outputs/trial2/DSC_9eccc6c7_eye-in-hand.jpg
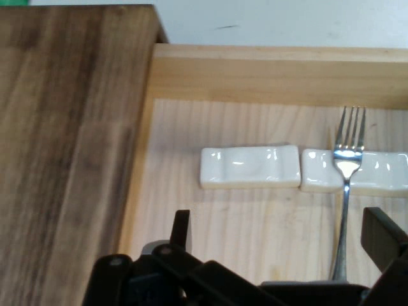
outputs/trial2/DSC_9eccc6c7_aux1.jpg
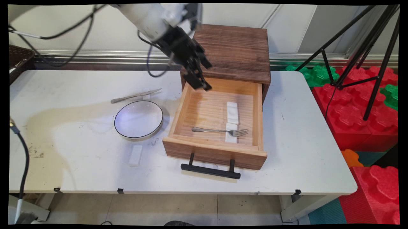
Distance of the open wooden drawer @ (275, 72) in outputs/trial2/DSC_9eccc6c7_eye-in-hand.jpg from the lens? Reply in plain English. About 39.0 centimeters.
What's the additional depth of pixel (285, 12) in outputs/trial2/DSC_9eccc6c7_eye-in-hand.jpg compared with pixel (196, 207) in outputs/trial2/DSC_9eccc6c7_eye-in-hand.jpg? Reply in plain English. Close to 8.8 centimeters.
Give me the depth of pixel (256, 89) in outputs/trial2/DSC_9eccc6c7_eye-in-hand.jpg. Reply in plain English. Looks like 42.7 centimeters.
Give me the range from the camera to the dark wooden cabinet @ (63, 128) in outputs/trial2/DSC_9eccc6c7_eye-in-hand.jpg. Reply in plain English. 35.5 centimeters, roughly.
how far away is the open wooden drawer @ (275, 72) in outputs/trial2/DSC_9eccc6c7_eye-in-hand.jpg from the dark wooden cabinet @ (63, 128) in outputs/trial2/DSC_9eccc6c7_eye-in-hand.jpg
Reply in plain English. About 21.1 centimeters, straight-line.
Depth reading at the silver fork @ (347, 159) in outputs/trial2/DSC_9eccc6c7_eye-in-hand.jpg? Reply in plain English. Around 39.4 centimeters.
